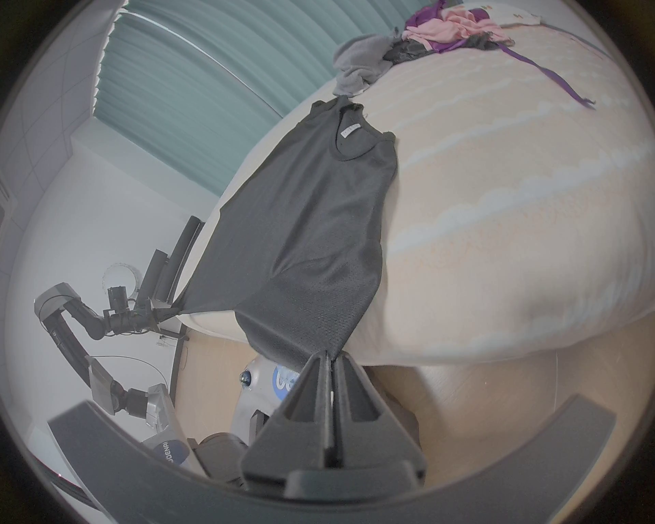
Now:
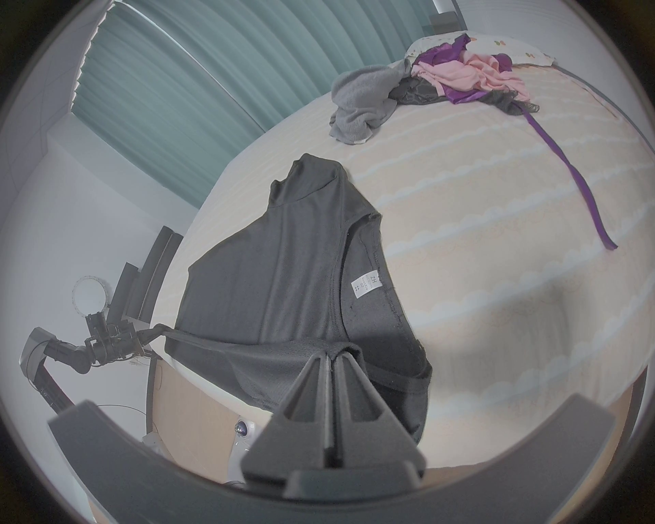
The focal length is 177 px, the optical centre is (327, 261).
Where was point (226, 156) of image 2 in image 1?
[247, 145]
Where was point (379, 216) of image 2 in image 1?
[366, 124]
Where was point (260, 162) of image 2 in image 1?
[277, 136]
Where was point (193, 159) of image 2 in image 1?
[216, 151]
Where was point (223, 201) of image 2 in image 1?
[244, 173]
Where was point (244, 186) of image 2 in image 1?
[262, 156]
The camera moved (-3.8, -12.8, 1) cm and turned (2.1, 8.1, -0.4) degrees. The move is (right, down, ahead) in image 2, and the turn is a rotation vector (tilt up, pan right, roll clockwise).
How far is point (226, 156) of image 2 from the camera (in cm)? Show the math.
Match in image 1: (247, 145)
Lens distortion: too large to triangulate
Depth by eye ~ 157.5 cm
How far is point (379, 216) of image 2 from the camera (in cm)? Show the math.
Match in image 1: (366, 124)
Lens distortion: too large to triangulate
Depth by eye ~ 21.0 cm
